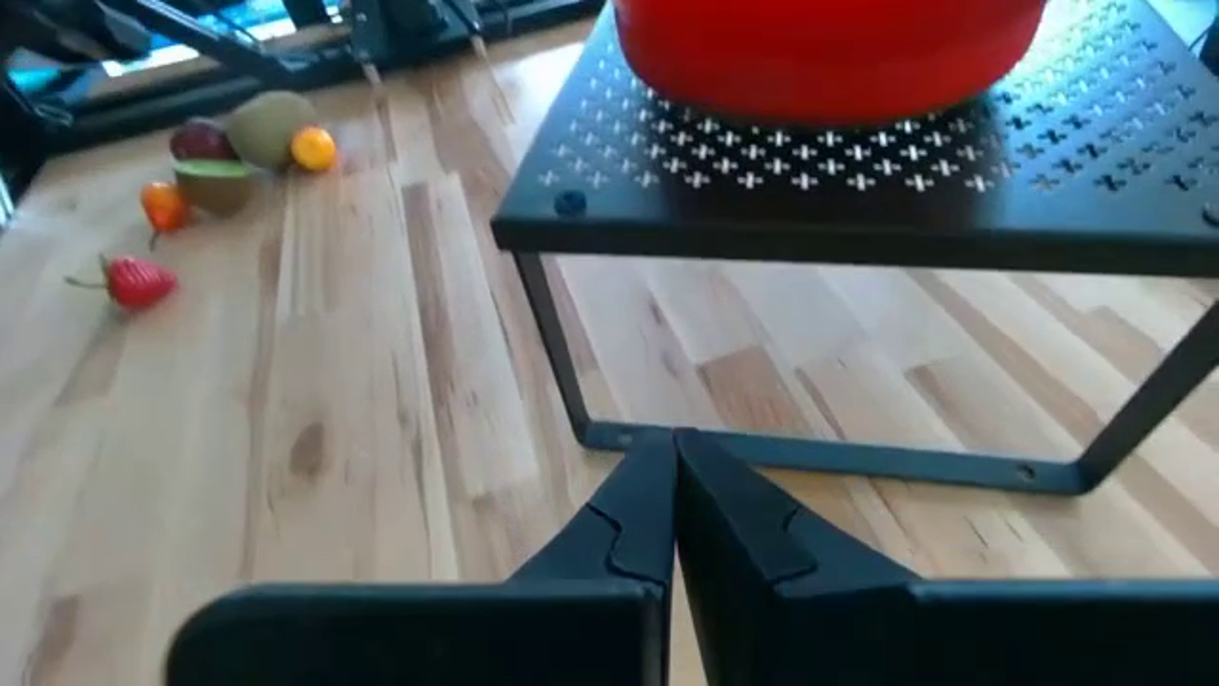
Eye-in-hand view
Prompt: In a Cartesian frame with y pointing up over the image, would subtracting the y of the red toy strawberry at (141,282) from the y of the fruit at (263,122) give a negative or positive number?
Response: positive

Prompt: Imagine arms parked at each side of the frame. Which arm, right or left, would need to stretch more to reach the red toy strawberry at (141,282)?
Response: right

Prompt: If the photo is cropped starting at the upper edge, would the fruit at (263,122) be removed before the red toy strawberry at (141,282)?
Response: yes

Prompt: If the image were rotated a full 360 degrees, which side would the red toy strawberry at (141,282) be on, right or left?
Response: left

